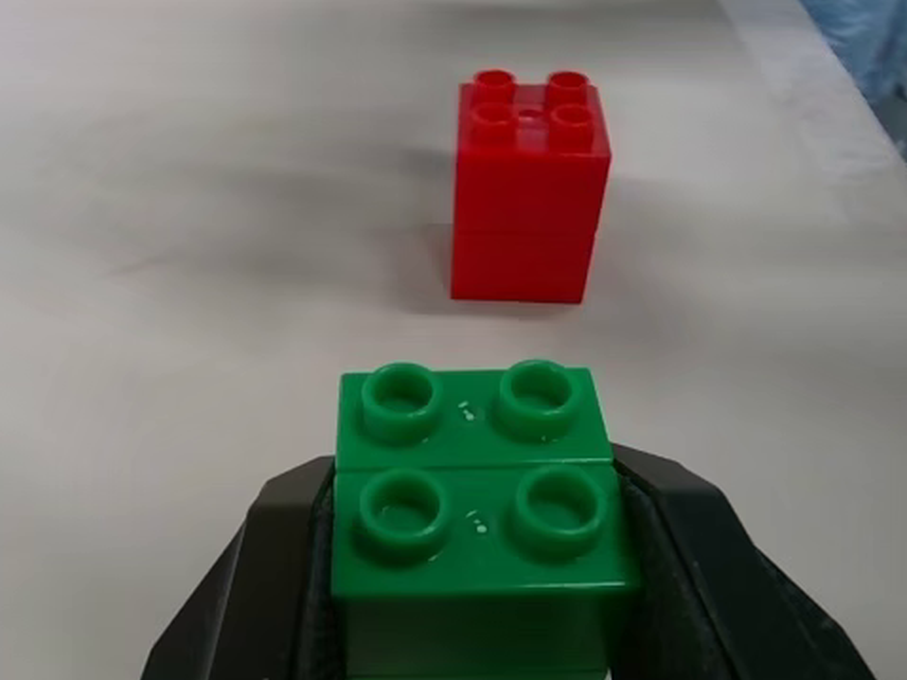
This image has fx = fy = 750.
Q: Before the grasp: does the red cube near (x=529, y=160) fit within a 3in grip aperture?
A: Yes.
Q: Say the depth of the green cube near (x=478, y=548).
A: I'd say 7.7cm.
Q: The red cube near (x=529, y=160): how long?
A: 5.1cm, roughly.
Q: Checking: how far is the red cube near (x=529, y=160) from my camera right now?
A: Looks like 15.7cm.
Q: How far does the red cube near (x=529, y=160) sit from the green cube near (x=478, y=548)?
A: About 10.8cm, straight-line.
